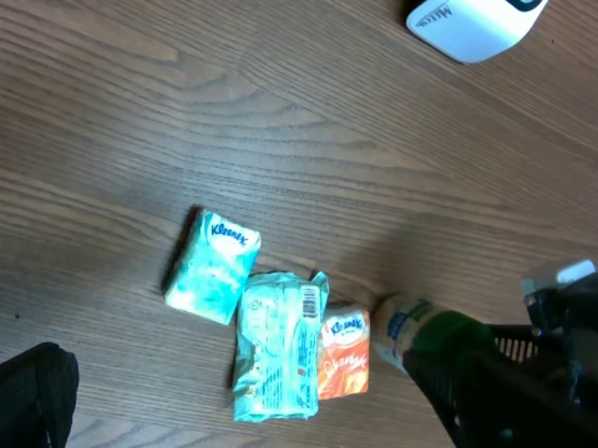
(1) How far in front of the tool tip does the green-lidded bottle at x=414, y=325 sit along the gripper's pointing direction, ignoring sideways offset? No need to be exact. Answer in a sentence.
Solution: The forward offset of the green-lidded bottle at x=414, y=325 from the gripper's fingertips along the tool axis is 19 cm.
(2) For the next grasp on the green-lidded bottle at x=414, y=325, shift left or shift right? Answer in a sentence.
Solution: To reach the green-lidded bottle at x=414, y=325, the hand has to go right.
